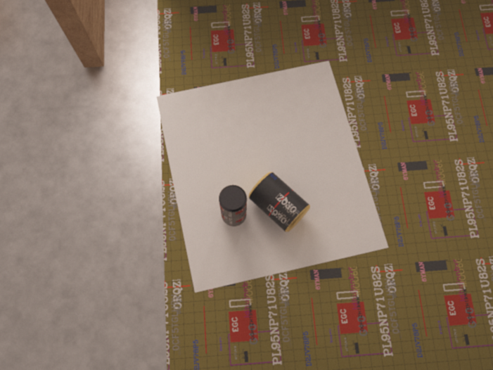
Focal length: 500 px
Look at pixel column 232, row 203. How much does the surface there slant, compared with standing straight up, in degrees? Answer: 90
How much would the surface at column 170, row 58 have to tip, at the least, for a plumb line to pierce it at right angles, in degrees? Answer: 0
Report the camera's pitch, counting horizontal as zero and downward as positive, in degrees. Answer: 73
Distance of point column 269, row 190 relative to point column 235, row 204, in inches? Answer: 4
